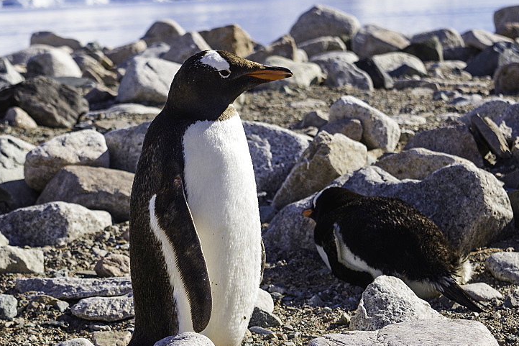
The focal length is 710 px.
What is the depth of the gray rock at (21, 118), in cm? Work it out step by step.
Opposite edges: (8, 109), (36, 128)
Real span ≈ 38.3 cm
Apparent span = sqrt((36 - 8)^2 + (128 - 109)^2) = 34 px
Depth = focal length * real span / apparent span = 710 * 38.3 / 34 = 799.8 cm
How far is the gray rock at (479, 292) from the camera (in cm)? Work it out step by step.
Opposite edges: (462, 286), (502, 298)
Real span ≈ 22.0 cm
Apparent span = sqrt((502 - 462)^2 + (298 - 286)^2) = 42 px
Depth = focal length * real span / apparent span = 710 * 22.0 / 42 = 371.9 cm
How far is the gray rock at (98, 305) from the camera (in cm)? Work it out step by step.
Opposite edges: (71, 312), (133, 306)
Real span ≈ 33.2 cm
Apparent span = sqrt((133 - 71)^2 + (312 - 306)^2) = 62 px
Depth = focal length * real span / apparent span = 710 * 33.2 / 62 = 380.2 cm
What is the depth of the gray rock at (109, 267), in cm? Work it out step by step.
Opposite edges: (94, 267), (129, 265)
Real span ≈ 22.2 cm
Apparent span = sqrt((129 - 94)^2 + (267 - 265)^2) = 35 px
Depth = focal length * real span / apparent span = 710 * 22.2 / 35 = 450.3 cm
